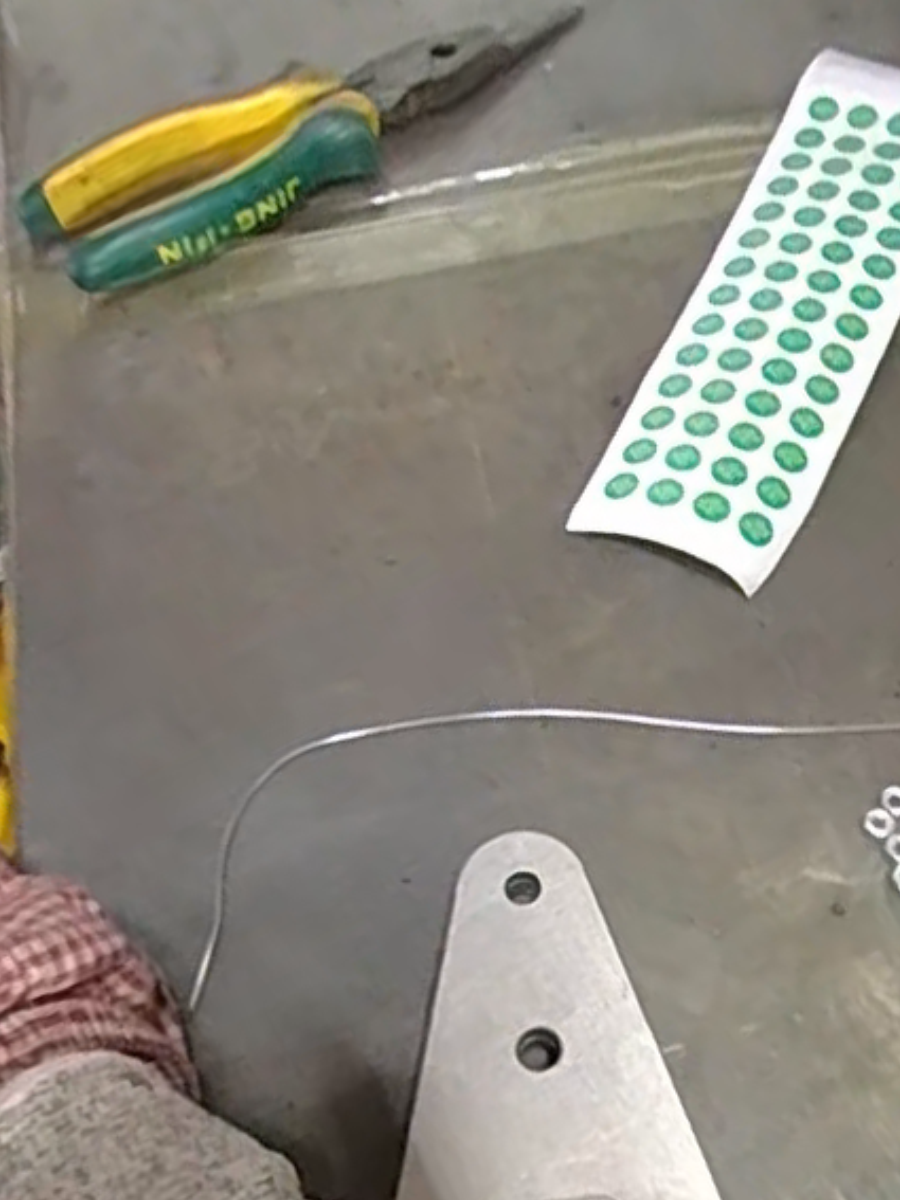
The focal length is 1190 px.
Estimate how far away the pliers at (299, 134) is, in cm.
38.8
